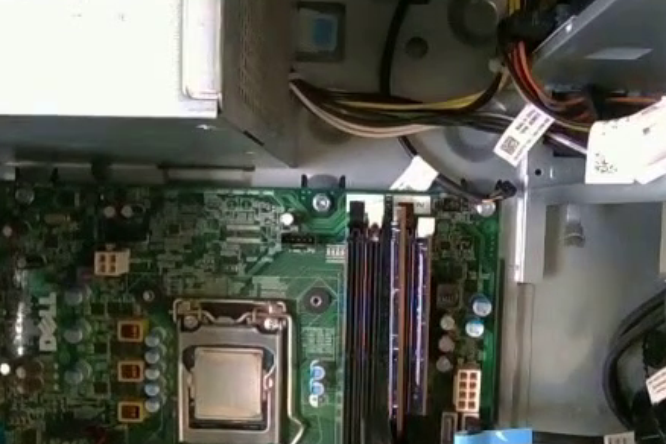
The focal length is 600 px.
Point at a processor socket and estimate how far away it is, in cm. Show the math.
Pixel: (233, 342)
Endpoints: (180, 374), (288, 374)
Size in the image = 288 - 180 = 108 px
Physical size ≈ 4.8 cm
Distance = focal length * physical size / size in the image = 600 * 4.8 / 108 = 26.7 cm
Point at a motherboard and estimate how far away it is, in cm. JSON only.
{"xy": [164, 330], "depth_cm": 26.8}
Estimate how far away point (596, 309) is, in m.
0.285
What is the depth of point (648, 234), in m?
0.282
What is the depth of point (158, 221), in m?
0.266
